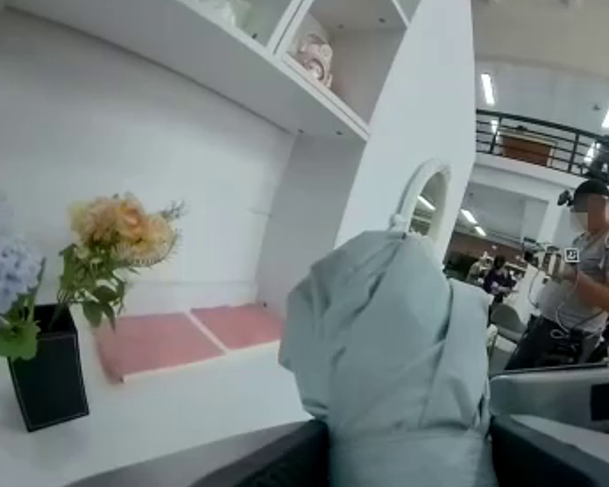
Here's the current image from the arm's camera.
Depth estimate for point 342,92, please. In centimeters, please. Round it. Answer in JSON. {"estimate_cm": 63}
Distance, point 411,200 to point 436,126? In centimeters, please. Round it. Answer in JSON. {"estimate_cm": 50}
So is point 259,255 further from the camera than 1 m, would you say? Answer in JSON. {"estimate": false}
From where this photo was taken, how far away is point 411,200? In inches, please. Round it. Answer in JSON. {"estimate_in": 49}
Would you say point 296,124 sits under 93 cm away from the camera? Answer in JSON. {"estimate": true}
